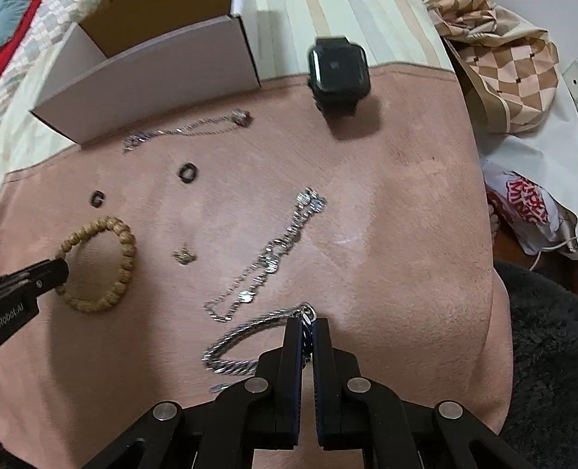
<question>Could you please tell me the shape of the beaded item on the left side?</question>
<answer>It is a rounded loop, like a ring.</answer>
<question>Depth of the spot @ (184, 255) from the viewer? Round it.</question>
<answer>18 centimetres.</answer>
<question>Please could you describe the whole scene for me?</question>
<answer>Several small jewellery-like items, including silvery chains and a beaded loop, are spread out on a pinkish surface. An open box and a small black object sit near the top, with patterned and dark fluffy fabrics along the right side. Black gripper parts reach in from the bottom and left edges.</answer>
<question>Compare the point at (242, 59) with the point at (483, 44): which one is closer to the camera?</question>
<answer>The point at (242, 59).</answer>
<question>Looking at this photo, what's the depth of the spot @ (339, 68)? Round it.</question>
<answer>15 centimetres.</answer>
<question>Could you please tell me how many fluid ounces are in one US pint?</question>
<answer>There are 16 US fluid ounces in one US pint.</answer>
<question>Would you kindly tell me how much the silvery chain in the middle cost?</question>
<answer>I'm sorry, but the photo doesn't show what the chain cost.</answer>
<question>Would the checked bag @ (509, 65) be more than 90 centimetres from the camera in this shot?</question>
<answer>No.</answer>
